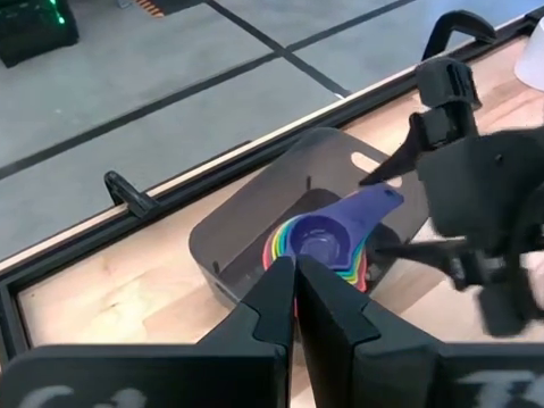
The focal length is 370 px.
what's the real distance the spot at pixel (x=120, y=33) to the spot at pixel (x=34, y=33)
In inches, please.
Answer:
20.4 in
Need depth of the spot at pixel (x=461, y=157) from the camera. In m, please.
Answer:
0.204 m
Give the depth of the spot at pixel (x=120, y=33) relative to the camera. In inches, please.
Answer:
91.0 in
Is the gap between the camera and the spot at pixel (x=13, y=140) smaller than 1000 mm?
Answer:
no
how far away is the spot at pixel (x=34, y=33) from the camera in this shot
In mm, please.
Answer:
1942 mm
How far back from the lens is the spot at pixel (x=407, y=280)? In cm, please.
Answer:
37.1 cm
